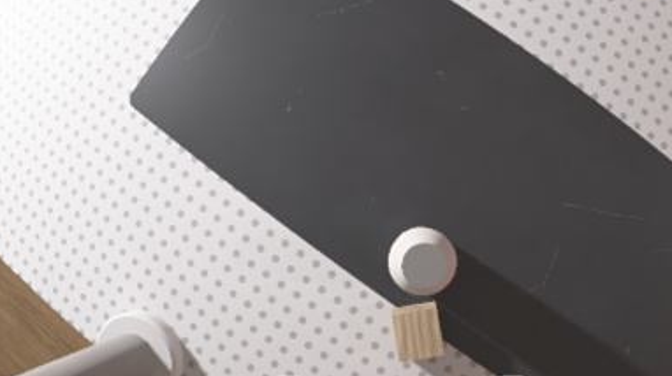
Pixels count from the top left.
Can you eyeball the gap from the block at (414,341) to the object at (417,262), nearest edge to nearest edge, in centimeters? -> 2 cm
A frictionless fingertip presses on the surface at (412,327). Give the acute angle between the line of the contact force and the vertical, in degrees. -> 0°
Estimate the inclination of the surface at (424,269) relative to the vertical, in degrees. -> 90°
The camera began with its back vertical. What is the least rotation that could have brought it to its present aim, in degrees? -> 81°
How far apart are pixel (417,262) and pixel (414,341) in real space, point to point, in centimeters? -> 11 cm
